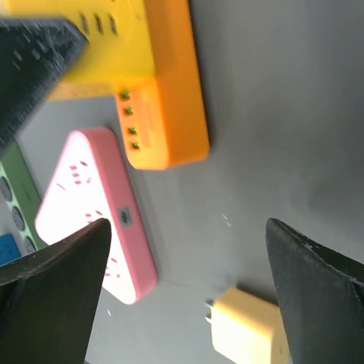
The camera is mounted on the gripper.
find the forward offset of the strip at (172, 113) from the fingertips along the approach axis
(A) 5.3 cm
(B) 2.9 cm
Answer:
A
